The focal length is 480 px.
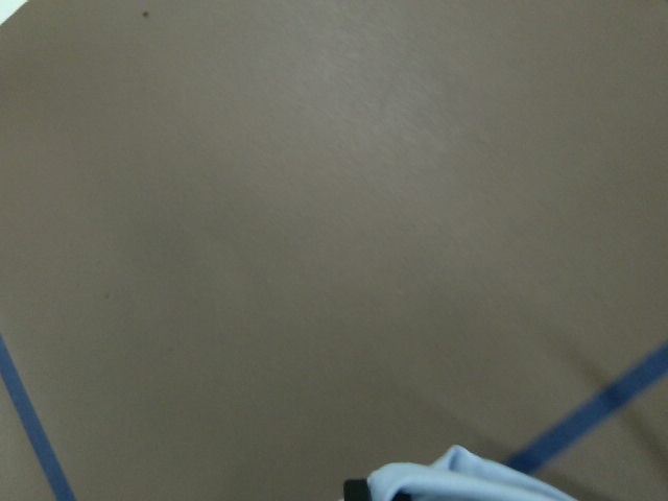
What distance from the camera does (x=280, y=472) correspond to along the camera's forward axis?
23.2 cm

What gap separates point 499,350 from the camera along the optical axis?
0.704 ft

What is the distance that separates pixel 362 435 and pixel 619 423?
0.110m

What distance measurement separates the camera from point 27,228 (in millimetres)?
296

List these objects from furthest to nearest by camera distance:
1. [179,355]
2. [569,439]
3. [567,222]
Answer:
[179,355] → [567,222] → [569,439]

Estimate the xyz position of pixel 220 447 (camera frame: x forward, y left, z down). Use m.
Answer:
(0.241, 0.057, 0.099)

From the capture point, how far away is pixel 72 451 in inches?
10.20

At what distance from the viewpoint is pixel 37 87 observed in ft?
1.039

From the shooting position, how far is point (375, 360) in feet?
0.753

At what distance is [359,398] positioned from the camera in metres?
0.230

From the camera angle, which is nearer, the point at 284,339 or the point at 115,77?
the point at 284,339

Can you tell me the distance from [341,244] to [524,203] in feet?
0.296

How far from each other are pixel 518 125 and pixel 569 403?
0.133m

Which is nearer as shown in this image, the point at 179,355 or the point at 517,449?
the point at 517,449

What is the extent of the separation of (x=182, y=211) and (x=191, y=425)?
0.379 feet

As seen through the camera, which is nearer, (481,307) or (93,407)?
(481,307)

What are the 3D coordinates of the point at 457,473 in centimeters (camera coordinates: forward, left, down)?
(19.4, -4.9, 9.1)

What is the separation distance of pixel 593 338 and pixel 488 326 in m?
0.044

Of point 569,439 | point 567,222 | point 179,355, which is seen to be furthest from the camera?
point 179,355

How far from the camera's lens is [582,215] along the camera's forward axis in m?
0.225

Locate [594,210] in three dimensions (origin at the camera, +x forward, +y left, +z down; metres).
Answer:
(0.224, -0.121, -0.018)

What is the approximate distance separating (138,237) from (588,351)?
9.38 inches

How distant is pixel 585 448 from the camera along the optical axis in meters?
0.203
